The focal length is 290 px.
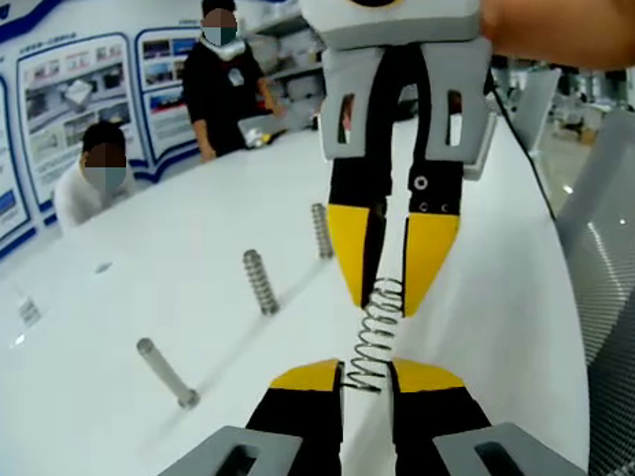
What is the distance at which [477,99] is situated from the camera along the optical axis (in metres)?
0.097

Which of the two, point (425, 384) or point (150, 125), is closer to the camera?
point (425, 384)

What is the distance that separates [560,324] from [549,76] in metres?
1.204

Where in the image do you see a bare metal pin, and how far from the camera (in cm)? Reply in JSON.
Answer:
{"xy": [165, 371], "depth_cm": 15.0}

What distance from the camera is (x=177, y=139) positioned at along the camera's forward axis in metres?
2.127

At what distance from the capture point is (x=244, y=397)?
0.555 feet

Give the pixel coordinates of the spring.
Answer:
(375,332)

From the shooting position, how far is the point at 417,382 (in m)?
0.085

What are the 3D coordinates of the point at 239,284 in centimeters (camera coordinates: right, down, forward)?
(-8.2, 4.8, 29.2)

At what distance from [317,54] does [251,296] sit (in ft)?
8.485

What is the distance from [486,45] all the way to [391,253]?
22.3cm

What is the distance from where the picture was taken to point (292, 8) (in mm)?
2121

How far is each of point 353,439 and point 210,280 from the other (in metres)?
0.233

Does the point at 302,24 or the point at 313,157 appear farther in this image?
the point at 302,24

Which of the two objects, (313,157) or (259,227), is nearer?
(259,227)

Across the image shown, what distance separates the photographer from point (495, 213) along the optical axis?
31.8 cm

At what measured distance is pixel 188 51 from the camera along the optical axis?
1.953 metres

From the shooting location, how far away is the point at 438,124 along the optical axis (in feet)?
0.349

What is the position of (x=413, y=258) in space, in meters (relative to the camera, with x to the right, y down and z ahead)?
(0.038, 0.009, 0.112)
